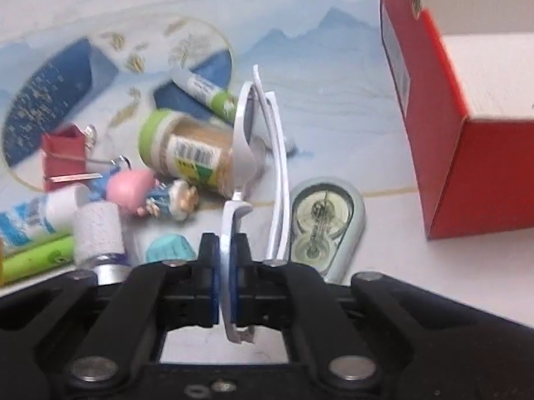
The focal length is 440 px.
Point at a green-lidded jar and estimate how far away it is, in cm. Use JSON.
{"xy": [188, 151], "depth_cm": 28.2}
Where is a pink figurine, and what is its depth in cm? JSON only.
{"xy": [141, 189], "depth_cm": 28.9}
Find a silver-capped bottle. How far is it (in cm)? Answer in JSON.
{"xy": [99, 233], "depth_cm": 25.4}
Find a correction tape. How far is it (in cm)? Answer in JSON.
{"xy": [323, 222], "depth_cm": 25.8}
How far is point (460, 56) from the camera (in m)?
0.339
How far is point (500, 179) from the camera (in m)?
0.191
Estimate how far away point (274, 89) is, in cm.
36.4
